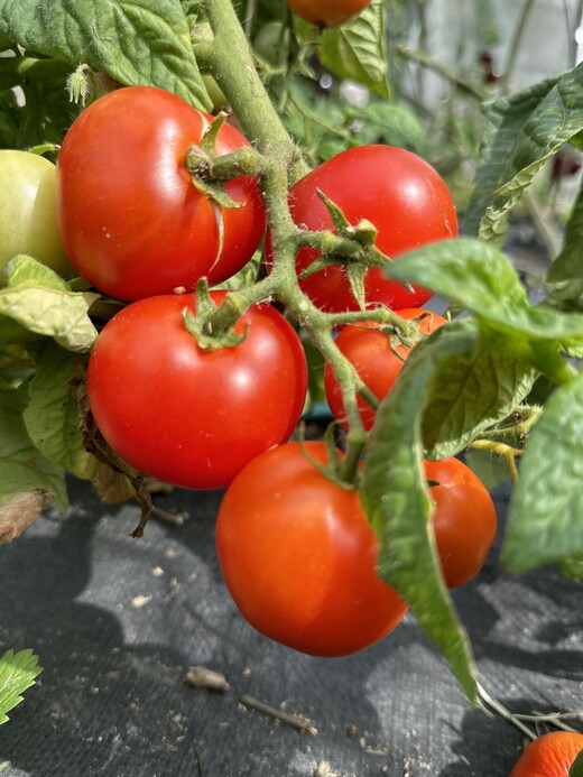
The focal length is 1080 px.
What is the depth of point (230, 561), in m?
0.331
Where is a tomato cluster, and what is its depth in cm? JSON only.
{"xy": [262, 367], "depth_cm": 34.6}
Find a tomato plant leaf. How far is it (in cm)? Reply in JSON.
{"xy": [412, 507], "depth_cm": 27.2}
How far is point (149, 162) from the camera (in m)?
0.354
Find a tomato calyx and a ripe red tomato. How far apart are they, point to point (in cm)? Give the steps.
Tomato calyx: at (348, 249), depth ≈ 35.5 cm
Ripe red tomato: at (195, 390), depth ≈ 33.8 cm
Difference across the image ≈ 6.7 cm
Depth difference = 35.5 - 33.8 = 1.7 cm
Straight-line distance = √(difference across the image² + depth difference²) = √(6.7² + 1.7²) = 6.9 cm
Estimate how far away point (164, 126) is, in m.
0.359
